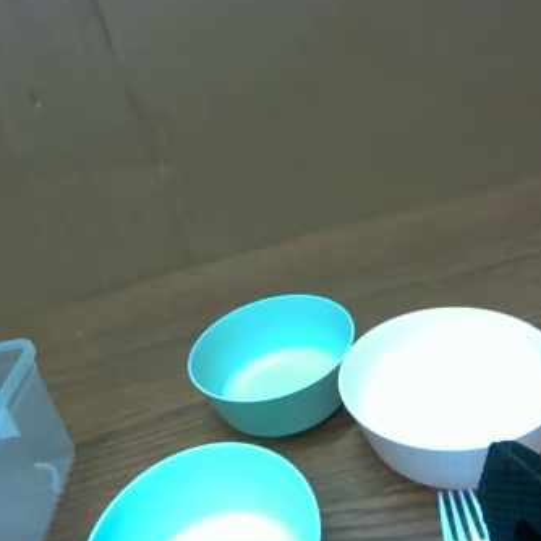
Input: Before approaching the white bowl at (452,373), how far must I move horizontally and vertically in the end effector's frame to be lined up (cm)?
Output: To center the white bowl at (452,373) on the tool axis, the gripper moves 14.3 centimetres to the right and 12.0 centimetres down.
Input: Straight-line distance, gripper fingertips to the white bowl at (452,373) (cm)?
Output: From the end effector fingertips to the white bowl at (452,373) it is 27.9 centimetres.
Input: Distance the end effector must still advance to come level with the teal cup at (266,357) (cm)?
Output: In the gripper's forward direction, the gap from the tips to the teal cup at (266,357) measures 29.2 centimetres.
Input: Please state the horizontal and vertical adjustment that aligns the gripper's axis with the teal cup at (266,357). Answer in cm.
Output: Aligning the claw with the teal cup at (266,357) in the gripper frame takes 3.3 centimetres to the right and 16.4 centimetres down.
